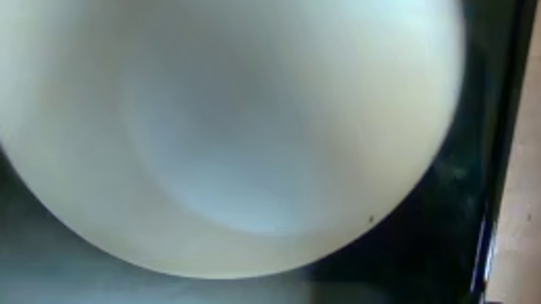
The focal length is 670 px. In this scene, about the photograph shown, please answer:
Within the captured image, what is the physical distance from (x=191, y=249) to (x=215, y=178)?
0.011 m

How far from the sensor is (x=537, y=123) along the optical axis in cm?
27.8

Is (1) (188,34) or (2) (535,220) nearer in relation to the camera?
(1) (188,34)

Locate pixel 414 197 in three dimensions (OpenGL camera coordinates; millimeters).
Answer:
(18, -6, -89)

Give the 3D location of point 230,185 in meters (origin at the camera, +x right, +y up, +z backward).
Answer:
(-0.005, -0.004, -0.086)

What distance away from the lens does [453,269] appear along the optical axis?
9.4 cm

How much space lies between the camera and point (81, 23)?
7.5 centimetres

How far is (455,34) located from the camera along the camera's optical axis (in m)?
0.080

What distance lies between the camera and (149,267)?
0.296 ft

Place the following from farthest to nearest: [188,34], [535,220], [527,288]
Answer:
[527,288], [535,220], [188,34]

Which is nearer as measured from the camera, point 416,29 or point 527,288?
point 416,29

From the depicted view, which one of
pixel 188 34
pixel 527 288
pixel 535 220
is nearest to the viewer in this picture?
pixel 188 34

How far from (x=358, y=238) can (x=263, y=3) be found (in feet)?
0.112

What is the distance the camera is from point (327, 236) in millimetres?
90

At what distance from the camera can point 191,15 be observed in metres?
0.076

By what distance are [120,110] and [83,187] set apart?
0.012 meters

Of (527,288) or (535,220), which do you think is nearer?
(535,220)

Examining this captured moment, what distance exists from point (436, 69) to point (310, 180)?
0.82 inches

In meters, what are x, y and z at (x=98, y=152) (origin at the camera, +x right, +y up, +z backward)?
(-0.021, 0.000, -0.082)

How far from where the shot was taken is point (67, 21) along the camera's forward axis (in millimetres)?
75

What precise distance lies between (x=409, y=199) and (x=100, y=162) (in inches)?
1.57

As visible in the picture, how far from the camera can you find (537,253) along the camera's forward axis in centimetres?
33.2
